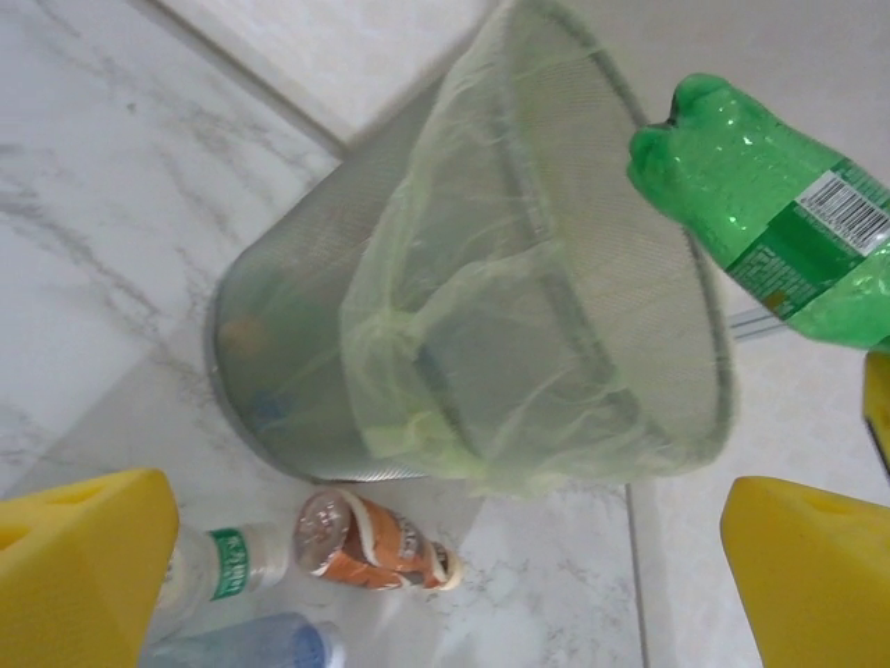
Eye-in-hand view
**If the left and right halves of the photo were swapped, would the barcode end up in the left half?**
Yes.

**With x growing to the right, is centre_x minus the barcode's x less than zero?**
Yes.

